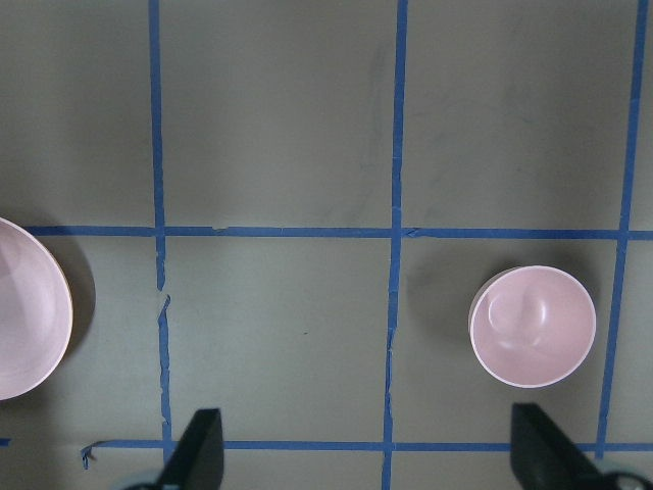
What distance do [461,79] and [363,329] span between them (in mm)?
274

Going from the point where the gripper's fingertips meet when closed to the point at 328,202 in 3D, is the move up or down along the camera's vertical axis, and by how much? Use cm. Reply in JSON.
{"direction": "up", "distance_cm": 10.3}

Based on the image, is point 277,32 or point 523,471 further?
point 277,32

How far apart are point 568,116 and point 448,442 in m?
0.367

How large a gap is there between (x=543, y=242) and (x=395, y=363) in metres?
0.201

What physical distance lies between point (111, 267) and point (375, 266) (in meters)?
0.276

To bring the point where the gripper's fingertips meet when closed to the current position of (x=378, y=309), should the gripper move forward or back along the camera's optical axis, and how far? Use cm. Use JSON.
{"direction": "forward", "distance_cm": 34.2}

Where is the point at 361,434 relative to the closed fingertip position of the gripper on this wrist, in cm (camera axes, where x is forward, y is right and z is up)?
(36.1, 2.5, -14.9)

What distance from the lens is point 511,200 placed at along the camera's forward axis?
1.601 ft

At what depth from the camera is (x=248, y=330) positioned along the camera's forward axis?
0.505 metres

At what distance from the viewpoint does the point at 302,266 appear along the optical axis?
1.626 ft

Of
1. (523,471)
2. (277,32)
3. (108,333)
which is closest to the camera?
(523,471)

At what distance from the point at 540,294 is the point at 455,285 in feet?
0.286

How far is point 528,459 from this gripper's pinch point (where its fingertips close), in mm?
52

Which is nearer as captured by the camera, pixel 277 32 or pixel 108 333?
pixel 277 32

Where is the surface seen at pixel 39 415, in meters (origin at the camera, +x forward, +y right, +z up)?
(0.515, -0.315, -0.185)

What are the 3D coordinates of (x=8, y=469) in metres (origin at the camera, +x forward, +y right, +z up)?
(0.524, -0.356, -0.248)

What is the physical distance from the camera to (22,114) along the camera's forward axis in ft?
1.551

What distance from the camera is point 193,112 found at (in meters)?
0.474

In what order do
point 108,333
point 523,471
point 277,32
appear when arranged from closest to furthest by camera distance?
1. point 523,471
2. point 277,32
3. point 108,333

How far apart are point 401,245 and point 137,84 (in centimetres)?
31.1

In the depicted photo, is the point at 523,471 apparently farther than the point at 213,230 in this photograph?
No

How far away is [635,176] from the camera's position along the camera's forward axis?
484 millimetres

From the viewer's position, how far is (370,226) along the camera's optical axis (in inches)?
19.32

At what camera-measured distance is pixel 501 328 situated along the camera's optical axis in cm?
50.4

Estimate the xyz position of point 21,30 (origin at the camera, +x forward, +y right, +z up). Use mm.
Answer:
(462, -300, 213)

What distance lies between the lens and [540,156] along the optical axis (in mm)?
482
